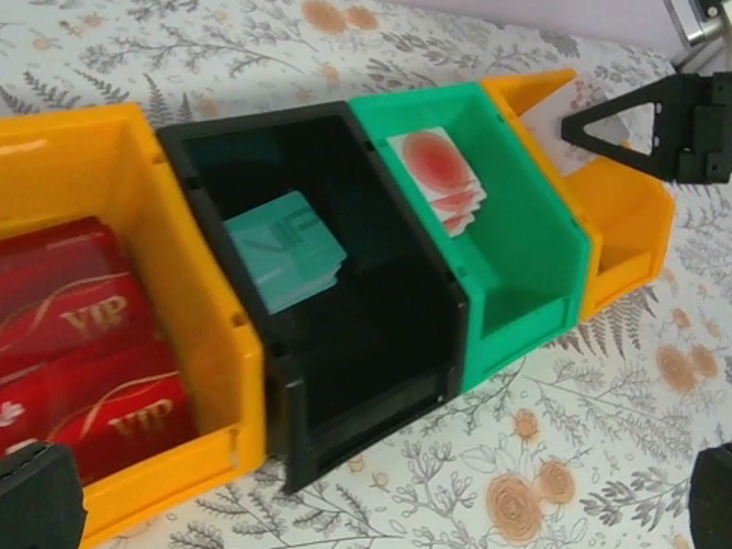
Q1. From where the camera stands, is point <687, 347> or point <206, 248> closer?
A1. point <206, 248>

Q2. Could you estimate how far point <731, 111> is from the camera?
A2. 14.6 in

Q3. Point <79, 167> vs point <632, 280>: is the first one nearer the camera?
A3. yes

